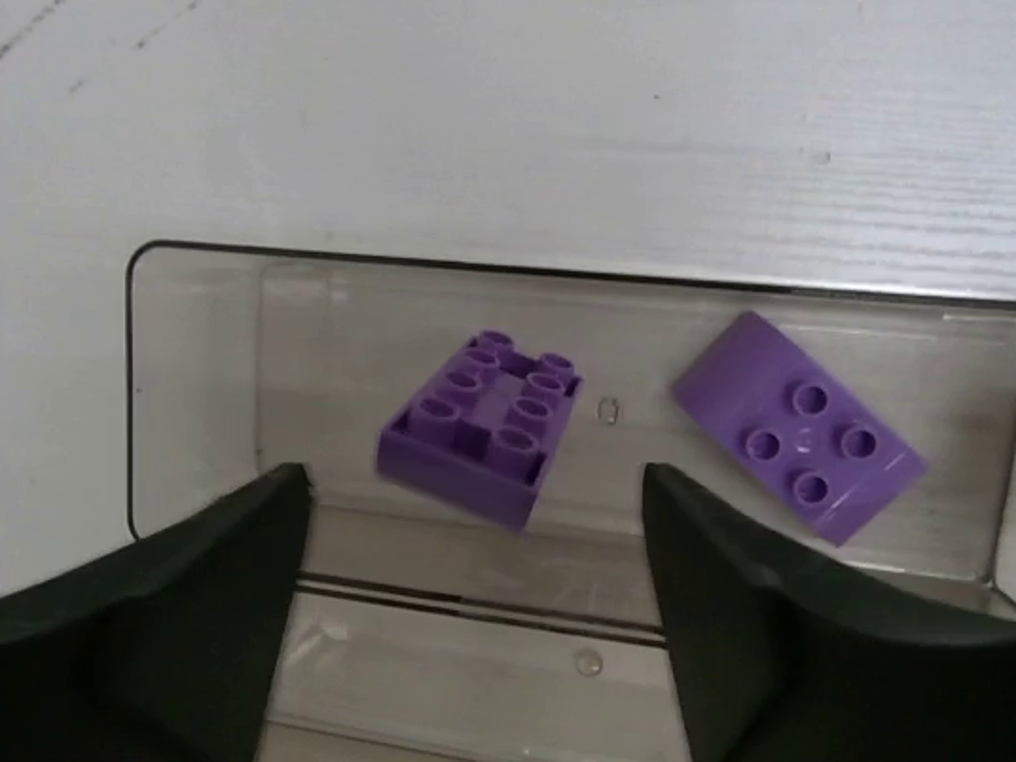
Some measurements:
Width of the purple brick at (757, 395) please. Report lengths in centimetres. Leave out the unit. 3.1
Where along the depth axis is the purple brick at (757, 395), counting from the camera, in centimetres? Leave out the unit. 18.9
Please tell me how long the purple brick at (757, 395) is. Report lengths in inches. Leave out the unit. 2.4
